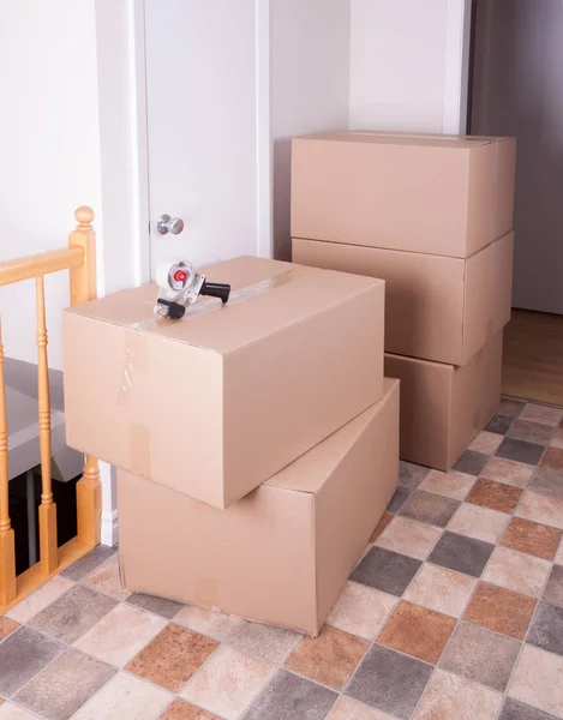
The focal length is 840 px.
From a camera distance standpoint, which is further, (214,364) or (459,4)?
(459,4)

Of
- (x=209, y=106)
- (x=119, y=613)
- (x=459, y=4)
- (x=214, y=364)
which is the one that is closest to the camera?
(x=214, y=364)

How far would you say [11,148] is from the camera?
232cm

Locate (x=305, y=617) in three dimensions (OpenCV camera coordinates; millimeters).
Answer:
(58, 619, 2023)

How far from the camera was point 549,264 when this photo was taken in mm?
4488

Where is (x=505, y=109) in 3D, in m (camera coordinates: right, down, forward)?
(1.17, -1.30, 4.38)

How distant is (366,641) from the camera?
203cm

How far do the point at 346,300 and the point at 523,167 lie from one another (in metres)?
2.66

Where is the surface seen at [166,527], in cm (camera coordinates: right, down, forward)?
(-29, 42, 212)

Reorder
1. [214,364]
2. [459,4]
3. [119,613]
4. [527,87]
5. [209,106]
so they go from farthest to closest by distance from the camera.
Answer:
[527,87] → [459,4] → [209,106] → [119,613] → [214,364]

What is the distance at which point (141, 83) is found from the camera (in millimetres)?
2221

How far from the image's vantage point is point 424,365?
2.81m

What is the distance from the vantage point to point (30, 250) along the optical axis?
7.75ft

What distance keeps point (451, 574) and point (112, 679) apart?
95 cm

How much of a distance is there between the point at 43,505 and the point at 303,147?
1.42 metres

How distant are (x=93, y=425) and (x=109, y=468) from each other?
0.38 metres

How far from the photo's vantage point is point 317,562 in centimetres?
198

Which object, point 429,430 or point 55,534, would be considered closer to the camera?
point 55,534

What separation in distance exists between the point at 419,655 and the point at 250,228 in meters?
1.50

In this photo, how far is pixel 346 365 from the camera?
2.19 metres

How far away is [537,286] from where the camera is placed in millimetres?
4555

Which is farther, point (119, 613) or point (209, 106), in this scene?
point (209, 106)

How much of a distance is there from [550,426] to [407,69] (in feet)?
4.83
